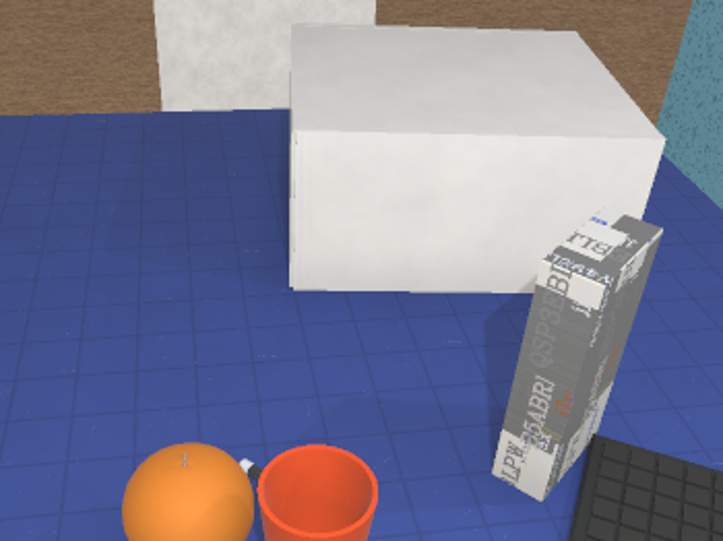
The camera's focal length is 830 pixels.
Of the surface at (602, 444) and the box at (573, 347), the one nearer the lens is the box at (573, 347).
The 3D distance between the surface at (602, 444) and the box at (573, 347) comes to 13.9 centimeters.
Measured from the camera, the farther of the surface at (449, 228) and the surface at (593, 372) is the surface at (449, 228).
